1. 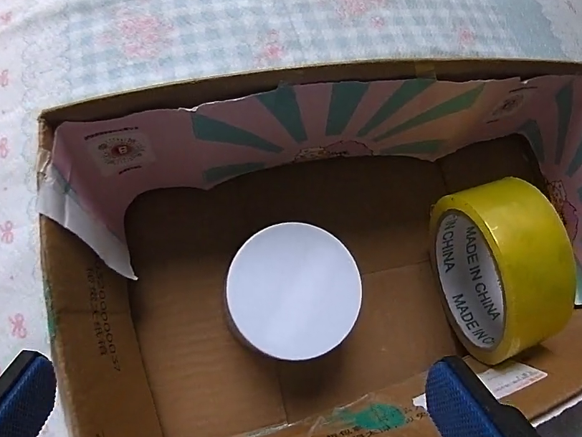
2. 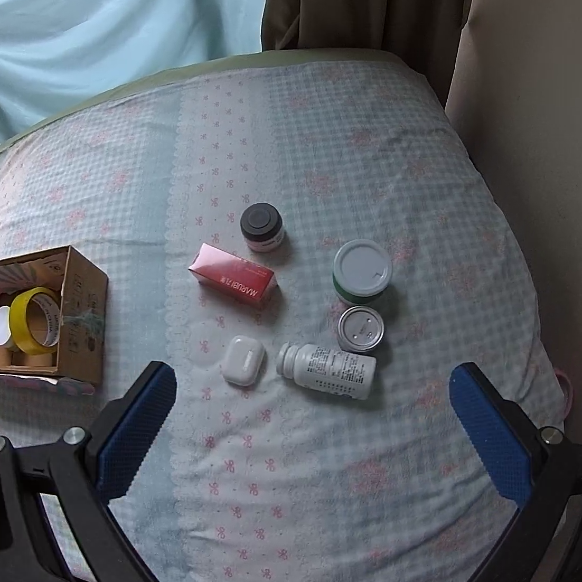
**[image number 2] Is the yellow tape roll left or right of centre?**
left

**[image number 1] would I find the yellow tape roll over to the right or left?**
right

